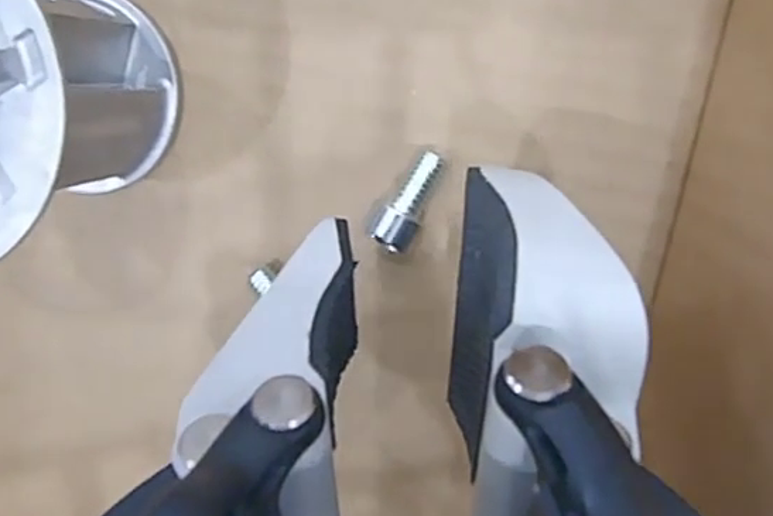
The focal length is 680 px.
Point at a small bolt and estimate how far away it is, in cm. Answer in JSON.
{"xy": [396, 215], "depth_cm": 14.1}
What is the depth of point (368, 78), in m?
0.143
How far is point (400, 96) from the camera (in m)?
0.143
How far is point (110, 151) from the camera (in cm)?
12.3
